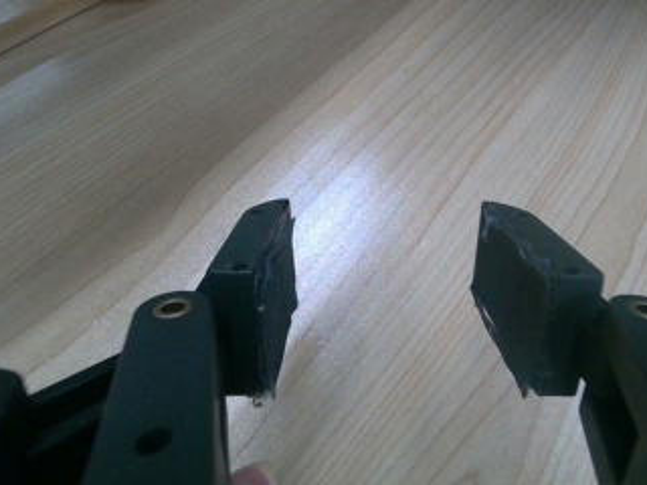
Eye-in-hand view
For the spot at pixel x=569, y=330 and the spot at pixel x=371, y=443, whose distance to the camera is larger? Answer in a sentence. Answer: Comparing how far the spot at pixel x=569, y=330 and the spot at pixel x=371, y=443 are from the camera, the farther is the spot at pixel x=371, y=443.
How far does the camera sit from the spot at pixel x=373, y=249? Answer in a sentence. Answer: The z-distance from the camera to the spot at pixel x=373, y=249 is 150 millimetres.
How far into the scene is the spot at pixel x=63, y=316, counting from the camera? Answer in a sentence. Answer: The range from the camera to the spot at pixel x=63, y=316 is 136 millimetres.
Is the spot at pixel x=514, y=259 in excess of 210 millimetres from the lens? Write 1 for yes and 0 for no. Answer: 0
How much farther from the viewer is the spot at pixel x=559, y=409 than the spot at pixel x=522, y=253? Answer in a sentence. Answer: Measured from the camera, the spot at pixel x=559, y=409 sits behind the spot at pixel x=522, y=253 by 45 millimetres.
